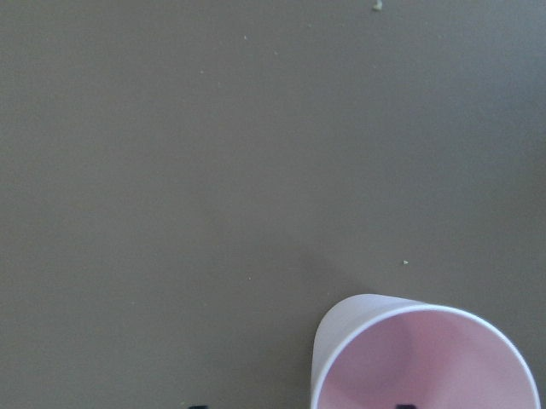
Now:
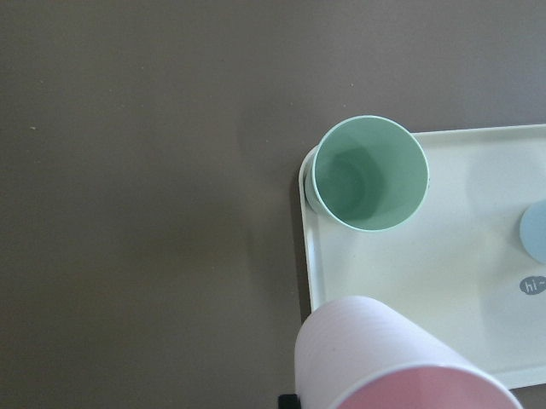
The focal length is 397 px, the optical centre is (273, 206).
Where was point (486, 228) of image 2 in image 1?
out of view
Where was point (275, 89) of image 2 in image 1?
out of view
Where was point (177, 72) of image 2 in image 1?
out of view
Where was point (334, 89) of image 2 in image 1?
out of view
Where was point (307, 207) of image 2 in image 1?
out of view
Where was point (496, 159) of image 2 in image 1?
out of view
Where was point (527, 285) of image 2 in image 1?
out of view
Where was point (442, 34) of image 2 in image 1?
out of view
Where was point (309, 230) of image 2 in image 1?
out of view
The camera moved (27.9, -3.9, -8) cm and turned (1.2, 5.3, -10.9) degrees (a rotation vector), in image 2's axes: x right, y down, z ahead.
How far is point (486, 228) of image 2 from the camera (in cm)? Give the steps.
Same point in image 1: out of view, so can't triangulate
Depth by eye: about 34.9 cm
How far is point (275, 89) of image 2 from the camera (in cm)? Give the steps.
Same point in image 1: out of view, so can't triangulate
Depth by eye: about 33.9 cm
